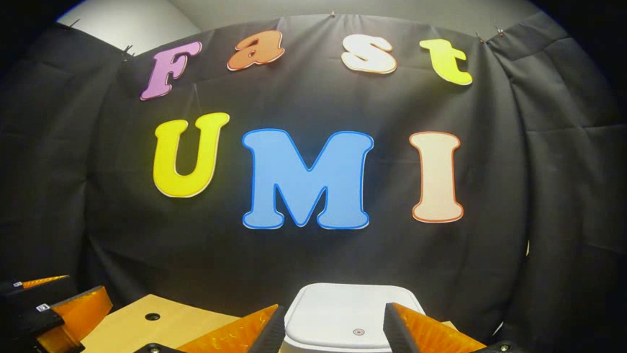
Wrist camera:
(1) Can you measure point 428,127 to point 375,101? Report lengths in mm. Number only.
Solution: 180
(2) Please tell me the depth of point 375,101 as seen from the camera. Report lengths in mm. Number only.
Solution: 634
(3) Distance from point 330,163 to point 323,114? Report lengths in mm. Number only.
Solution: 166
